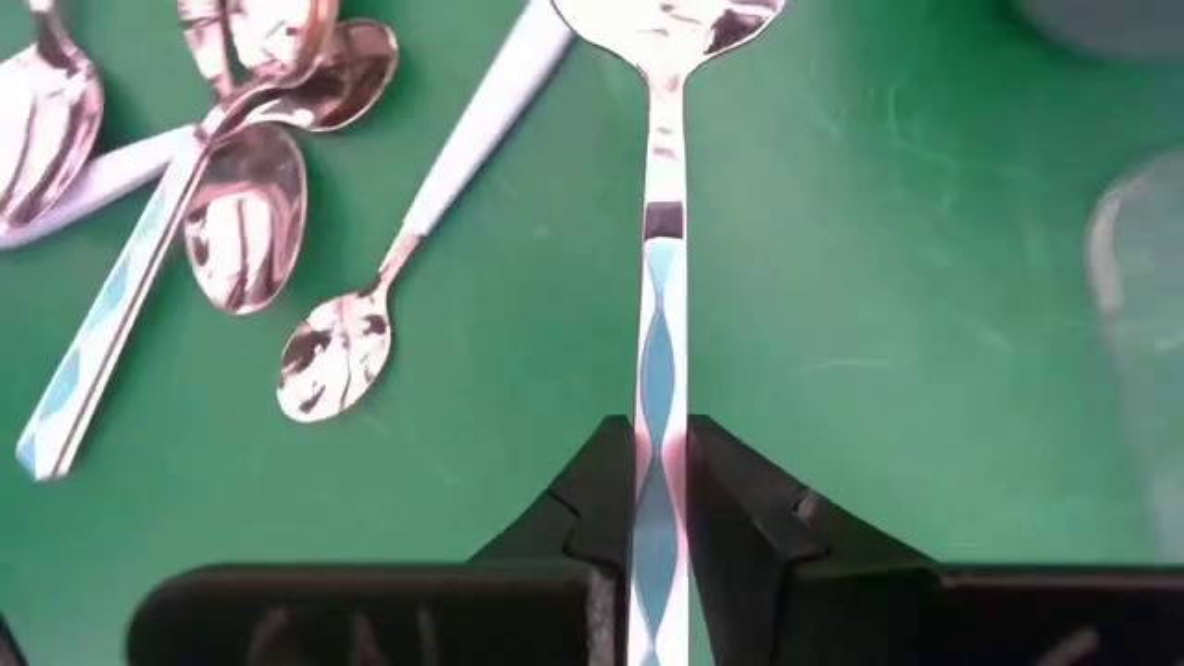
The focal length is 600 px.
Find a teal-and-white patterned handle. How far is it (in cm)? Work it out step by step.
Location: (50, 437)
Opposite edges: (33, 478), (185, 140)
Size in pixels = √((185 − 33)² + (478 − 140)²) = 371 px
Physical size ≈ 12.3 cm
Distance from the camera = focal length × physical size / size in pixels = 600 × 12.3 / 371 = 19.9 cm
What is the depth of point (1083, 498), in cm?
19.0
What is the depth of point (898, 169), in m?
0.180
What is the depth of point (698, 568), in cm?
8.9
